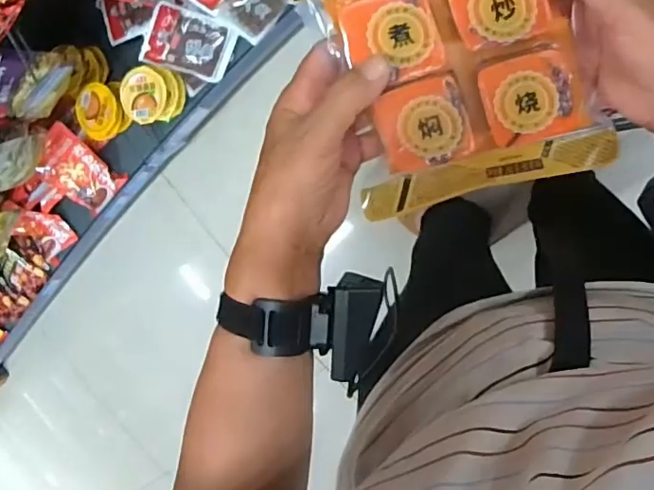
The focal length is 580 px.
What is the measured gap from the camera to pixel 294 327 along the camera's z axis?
36.5 centimetres

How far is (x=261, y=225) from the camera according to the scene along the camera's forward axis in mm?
353

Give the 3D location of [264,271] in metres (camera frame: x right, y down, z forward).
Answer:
(-0.038, 0.016, 0.356)

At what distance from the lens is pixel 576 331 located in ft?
1.123

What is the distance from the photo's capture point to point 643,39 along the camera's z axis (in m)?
0.269

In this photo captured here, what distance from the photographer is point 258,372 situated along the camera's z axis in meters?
0.363

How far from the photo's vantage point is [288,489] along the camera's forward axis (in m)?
0.375

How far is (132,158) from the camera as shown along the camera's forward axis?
131.8 centimetres

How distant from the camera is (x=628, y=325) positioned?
34.7 centimetres

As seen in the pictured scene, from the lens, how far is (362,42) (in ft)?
1.103
